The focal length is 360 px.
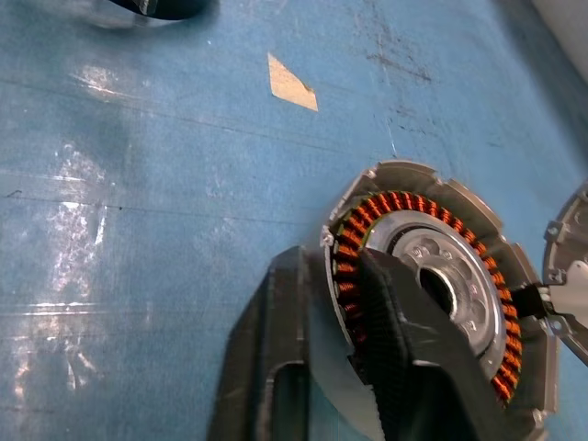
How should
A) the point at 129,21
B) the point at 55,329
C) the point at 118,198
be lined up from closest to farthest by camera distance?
the point at 55,329
the point at 118,198
the point at 129,21

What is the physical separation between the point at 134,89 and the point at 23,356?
0.093 m

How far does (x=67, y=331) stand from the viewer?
0.094 meters

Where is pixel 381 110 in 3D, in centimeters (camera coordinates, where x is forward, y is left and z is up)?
(19.7, -5.0, 6.1)

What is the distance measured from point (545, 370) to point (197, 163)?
0.132 metres

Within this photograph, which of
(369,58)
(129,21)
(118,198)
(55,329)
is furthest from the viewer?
(369,58)

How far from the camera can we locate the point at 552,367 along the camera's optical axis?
11.1cm

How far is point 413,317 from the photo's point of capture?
0.220ft

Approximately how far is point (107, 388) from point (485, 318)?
10.9 cm

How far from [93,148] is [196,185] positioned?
34mm

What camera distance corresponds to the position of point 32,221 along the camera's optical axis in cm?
10.0

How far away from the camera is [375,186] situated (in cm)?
12.5

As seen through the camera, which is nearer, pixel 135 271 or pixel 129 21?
pixel 135 271

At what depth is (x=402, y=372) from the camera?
6.1 cm

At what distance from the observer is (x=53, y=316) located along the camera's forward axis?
0.307 feet

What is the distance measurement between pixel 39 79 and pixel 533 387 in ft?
0.601

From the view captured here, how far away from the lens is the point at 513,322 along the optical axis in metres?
0.116

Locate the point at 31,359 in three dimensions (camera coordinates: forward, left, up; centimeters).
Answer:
(8.8, 6.2, -3.3)

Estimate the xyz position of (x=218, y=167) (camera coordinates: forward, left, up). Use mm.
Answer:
(135, 26, 21)

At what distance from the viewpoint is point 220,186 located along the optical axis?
5.20 inches

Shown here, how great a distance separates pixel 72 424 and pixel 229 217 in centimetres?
7.2

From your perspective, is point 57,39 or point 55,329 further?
point 57,39

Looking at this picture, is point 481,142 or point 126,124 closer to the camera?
point 126,124
